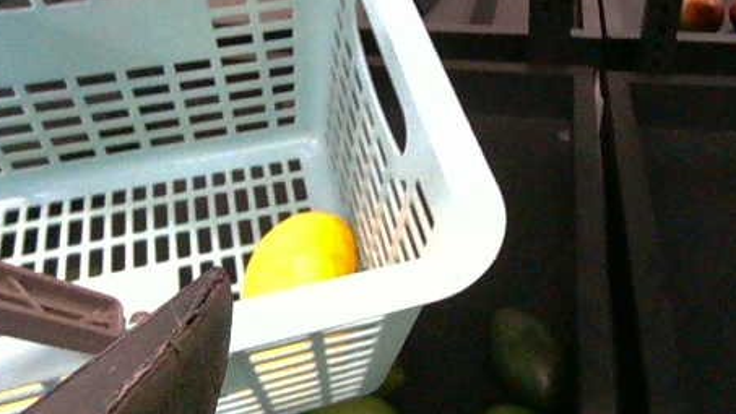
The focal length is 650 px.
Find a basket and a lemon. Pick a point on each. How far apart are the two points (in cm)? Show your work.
Basket: pixel (148, 81), depth ≈ 43.6 cm
Lemon: pixel (311, 247), depth ≈ 37.2 cm
Offset in the image plane ≈ 16.0 cm
Depth offset = 43.6 − 37.2 = 6.4 cm
Straight-line distance = √(offset in the image plane² + depth offset²) = √(16.0² + 6.4²) = 17.2 cm
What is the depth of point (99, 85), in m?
0.43
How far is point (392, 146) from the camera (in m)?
0.33
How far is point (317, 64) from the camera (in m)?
0.45
